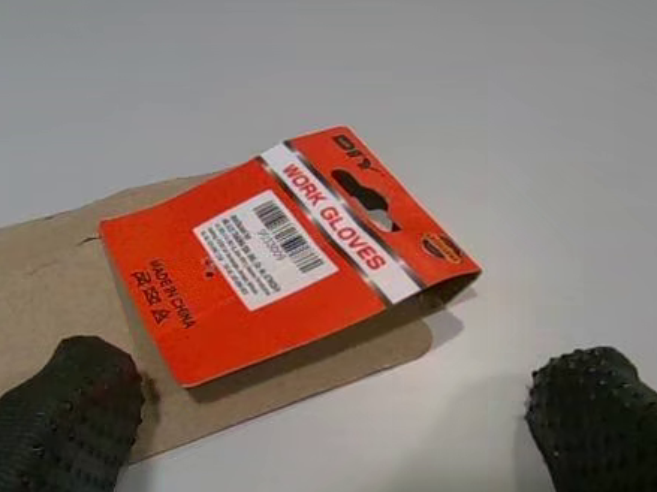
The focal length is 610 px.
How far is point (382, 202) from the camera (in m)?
0.12
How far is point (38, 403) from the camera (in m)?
0.07
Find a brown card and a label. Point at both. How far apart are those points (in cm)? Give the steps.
Brown card: at (32, 283), depth ≈ 12.2 cm
Label: at (258, 246), depth ≈ 11.6 cm
Offset in the image plane ≈ 4.7 cm
Depth offset = 12.2 − 11.6 = 0.6 cm
Straight-line distance = √(offset in the image plane² + depth offset²) = √(4.7² + 0.6²) = 4.7 cm
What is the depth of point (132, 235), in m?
0.12
